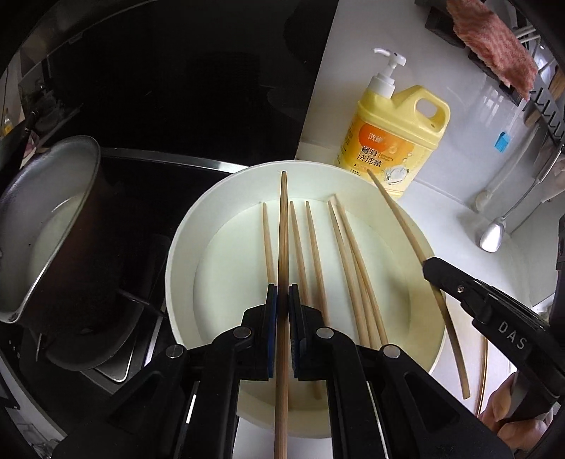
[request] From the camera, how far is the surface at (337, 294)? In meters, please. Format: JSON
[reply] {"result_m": 0.230}
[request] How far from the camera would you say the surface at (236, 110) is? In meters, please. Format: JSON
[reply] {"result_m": 0.261}
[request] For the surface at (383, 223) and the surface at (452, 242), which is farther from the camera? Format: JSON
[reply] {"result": "surface at (452, 242)"}
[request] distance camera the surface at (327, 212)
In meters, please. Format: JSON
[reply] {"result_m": 0.292}
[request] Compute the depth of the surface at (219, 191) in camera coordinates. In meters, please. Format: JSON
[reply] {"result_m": 0.216}
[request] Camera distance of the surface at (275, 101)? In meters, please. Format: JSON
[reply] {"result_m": 0.245}
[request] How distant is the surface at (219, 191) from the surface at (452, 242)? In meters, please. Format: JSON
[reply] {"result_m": 0.459}
